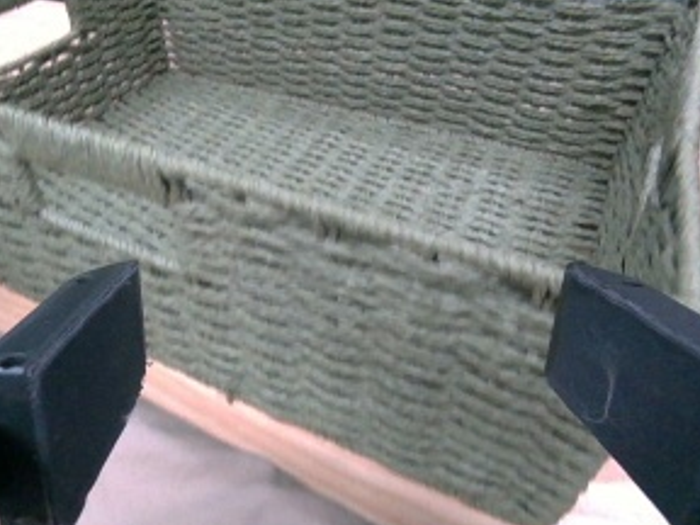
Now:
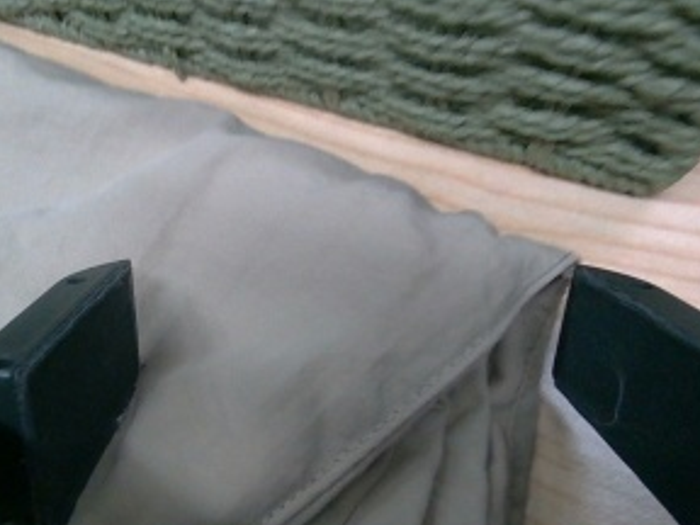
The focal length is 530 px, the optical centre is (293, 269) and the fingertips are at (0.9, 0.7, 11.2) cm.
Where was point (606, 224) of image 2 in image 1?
out of view
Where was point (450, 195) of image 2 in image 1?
[408, 519]
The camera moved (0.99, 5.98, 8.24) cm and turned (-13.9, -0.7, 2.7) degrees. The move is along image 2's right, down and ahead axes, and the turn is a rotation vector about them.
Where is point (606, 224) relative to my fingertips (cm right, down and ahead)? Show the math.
Same point in image 1: out of view, so can't triangulate
Depth ~ 12.2 cm
Right of the camera = (x - centre x) * depth / focal length = (606 - 293) * 12.2 / 530 = 7.2 cm
Down from the camera = (y - centre y) * depth / focal length = (224 - 269) * 12.2 / 530 = -1.0 cm
From the fingertips = (right, down, depth) - fingertips = (7.2, -1.0, 12.2) - (0.9, 0.7, 11.2) = (6.3, -1.7, 1.0) cm
Would closing now pinch that exact spot? no
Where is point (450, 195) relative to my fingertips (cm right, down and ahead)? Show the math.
Same point in image 1: (408, 519)
Lens distortion: small
Without the rotation = (408, 519) rotated by (13.9, 0.7, -2.7) degrees = (414, 371)
Shift in y = 371 - 195 = 176 px
Pixels from centre = 371 - 269 = 102 px
Depth = (focal length * move down - pixels from centre * move ahead) / shift = (530 * 5.98 - 102 * 8.24) / 176 = (3169.4 - 840.48) / 176 = 2328.92 / 176 = 13.2 cm
Right of the camera = (x - centre x) * depth / focal length = (450 - 293) * 13.2 / 530 = 3.9 cm
Down from the camera = (y - centre y) * depth / focal length = (195 - 269) * 13.2 / 530 = -1.8 cm
From the fingertips = (right, down, depth) - fingertips = (3.9, -1.8, 13.2) - (0.9, 0.7, 11.2) = (3.0, -2.5, 2.0) cm
Would closing now pinch that exact spot? no
